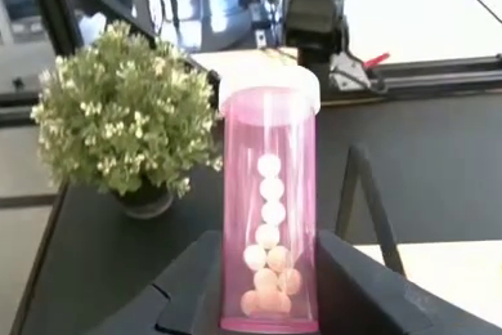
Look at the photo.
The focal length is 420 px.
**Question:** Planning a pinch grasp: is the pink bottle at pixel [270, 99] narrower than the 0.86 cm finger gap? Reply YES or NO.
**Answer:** NO

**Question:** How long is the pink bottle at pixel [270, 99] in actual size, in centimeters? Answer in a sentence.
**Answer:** The span of the pink bottle at pixel [270, 99] along its longest direction is 6.0 cm.

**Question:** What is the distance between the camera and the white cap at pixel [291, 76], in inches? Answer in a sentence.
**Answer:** The estimated depth of the white cap at pixel [291, 76] from the camera is 3.9 in.

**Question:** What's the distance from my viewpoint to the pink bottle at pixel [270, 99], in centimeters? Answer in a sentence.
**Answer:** The pink bottle at pixel [270, 99] lies at roughly 9.8 cm from the camera.

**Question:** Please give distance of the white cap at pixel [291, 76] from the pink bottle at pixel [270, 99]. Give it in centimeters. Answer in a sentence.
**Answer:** The pink bottle at pixel [270, 99] lies at a distance from the white cap at pixel [291, 76] of about 0.8 cm.

